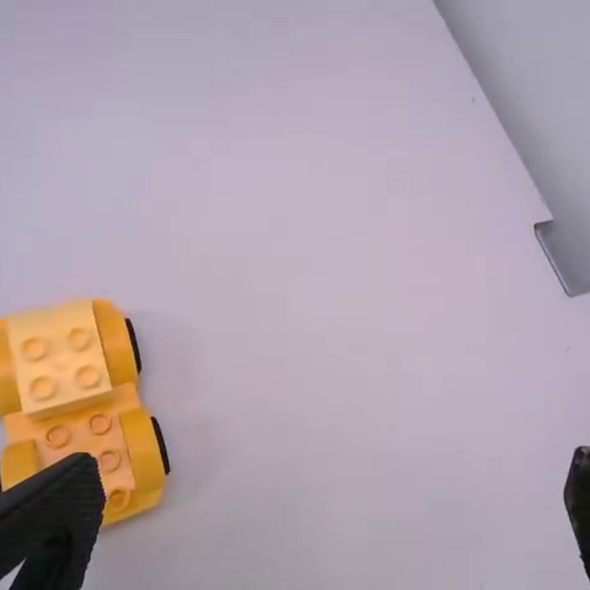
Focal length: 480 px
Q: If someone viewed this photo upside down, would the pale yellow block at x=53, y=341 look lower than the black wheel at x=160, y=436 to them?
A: yes
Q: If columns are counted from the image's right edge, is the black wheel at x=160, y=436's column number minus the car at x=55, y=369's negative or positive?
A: negative
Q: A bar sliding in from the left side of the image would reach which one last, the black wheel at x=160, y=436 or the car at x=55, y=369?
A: the black wheel
